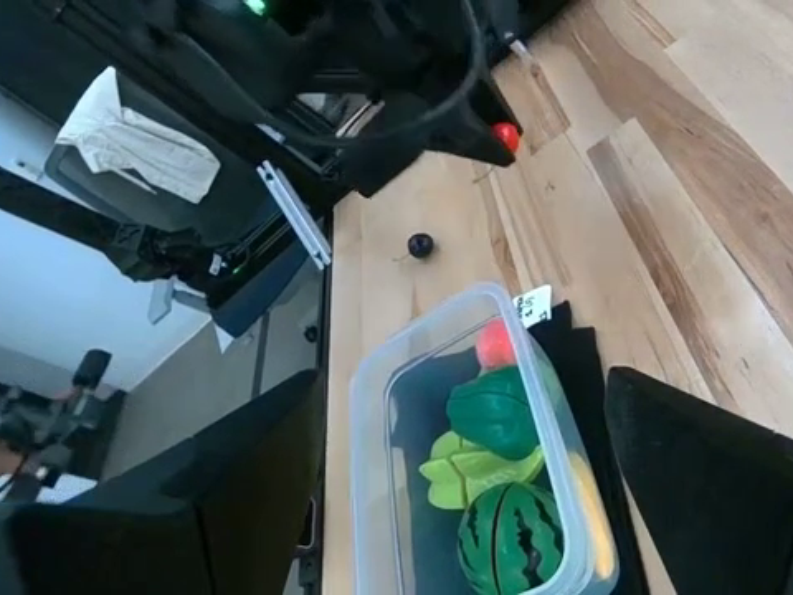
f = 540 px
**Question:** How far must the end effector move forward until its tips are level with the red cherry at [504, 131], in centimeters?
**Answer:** Roughly 26.4 cm

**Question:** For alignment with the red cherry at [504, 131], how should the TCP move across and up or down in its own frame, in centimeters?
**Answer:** Right 4.1 cm, then up 3.5 cm

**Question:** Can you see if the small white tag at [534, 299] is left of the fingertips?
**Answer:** No

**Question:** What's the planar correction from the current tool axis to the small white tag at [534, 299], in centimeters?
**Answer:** Right 6.9 cm, then down 8.1 cm

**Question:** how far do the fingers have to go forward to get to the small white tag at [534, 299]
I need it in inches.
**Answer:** Roughly 10.5 in

